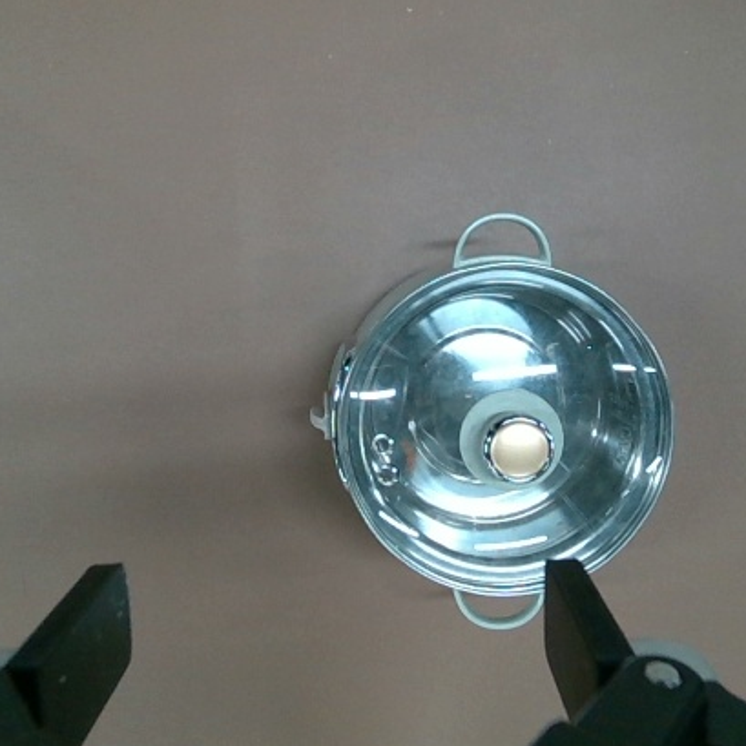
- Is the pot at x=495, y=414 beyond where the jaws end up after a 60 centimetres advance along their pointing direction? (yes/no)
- no
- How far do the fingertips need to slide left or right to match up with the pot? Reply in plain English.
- Centering the tool tip on the pot calls for a sideways translation of 8.7 centimetres right.
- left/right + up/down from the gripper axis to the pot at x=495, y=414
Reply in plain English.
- In the end effector's frame, pointing the fingers straight at the pot at x=495, y=414 calls for a shift of 8.7 centimetres right and 4.1 centimetres down.
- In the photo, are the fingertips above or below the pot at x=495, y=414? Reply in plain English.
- In the photo, the fingertips are below the pot at x=495, y=414.
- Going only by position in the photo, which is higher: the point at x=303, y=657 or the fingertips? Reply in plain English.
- In the photo, the fingertips appear higher than the point at x=303, y=657.
